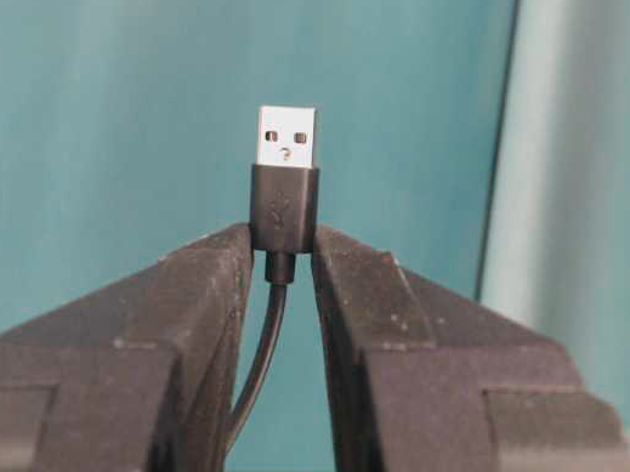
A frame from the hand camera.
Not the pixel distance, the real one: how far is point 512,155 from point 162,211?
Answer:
33.1 centimetres
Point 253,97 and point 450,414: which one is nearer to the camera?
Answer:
point 450,414
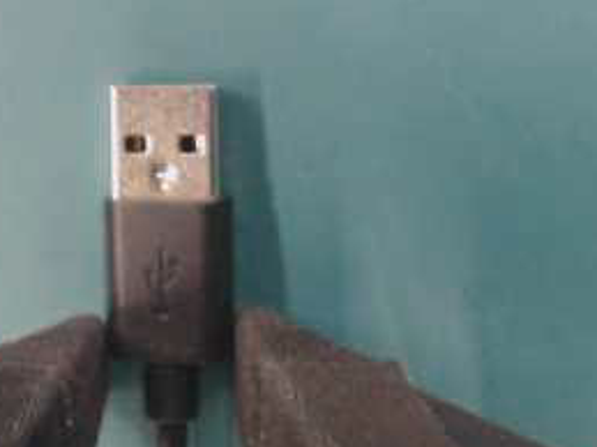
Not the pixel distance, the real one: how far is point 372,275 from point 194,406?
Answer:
2.6 centimetres
